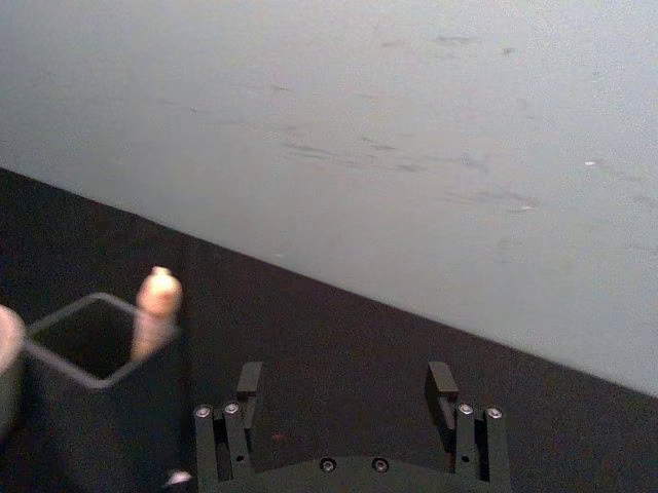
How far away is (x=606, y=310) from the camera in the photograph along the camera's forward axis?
1.270ft

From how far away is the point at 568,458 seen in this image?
32.3cm

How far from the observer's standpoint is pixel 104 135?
58.5 centimetres

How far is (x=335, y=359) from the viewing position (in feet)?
1.279

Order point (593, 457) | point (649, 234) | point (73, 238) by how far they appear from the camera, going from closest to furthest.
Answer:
1. point (593, 457)
2. point (649, 234)
3. point (73, 238)

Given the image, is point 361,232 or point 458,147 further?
point 361,232

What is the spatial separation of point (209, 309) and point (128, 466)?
8.43 inches

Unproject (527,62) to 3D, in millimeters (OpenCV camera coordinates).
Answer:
(169, -156, 337)

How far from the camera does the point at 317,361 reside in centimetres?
38.7

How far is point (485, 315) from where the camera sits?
17.38 inches

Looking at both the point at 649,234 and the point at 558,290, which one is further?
the point at 558,290

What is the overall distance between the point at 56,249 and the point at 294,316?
321mm

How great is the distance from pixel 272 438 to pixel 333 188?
0.266 meters

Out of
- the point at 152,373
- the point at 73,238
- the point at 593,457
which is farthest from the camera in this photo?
the point at 73,238

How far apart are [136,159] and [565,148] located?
1.750 ft

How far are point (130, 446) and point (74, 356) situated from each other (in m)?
0.064

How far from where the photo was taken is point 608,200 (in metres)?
0.351

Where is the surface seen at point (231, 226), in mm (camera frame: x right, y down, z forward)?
(-128, -28, 547)

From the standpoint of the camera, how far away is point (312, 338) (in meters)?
0.414

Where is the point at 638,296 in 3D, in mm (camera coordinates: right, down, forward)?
(289, 46, 370)

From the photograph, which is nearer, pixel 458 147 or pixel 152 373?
pixel 152 373

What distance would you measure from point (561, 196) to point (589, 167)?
0.032m

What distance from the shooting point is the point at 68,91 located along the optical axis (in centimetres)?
58.3
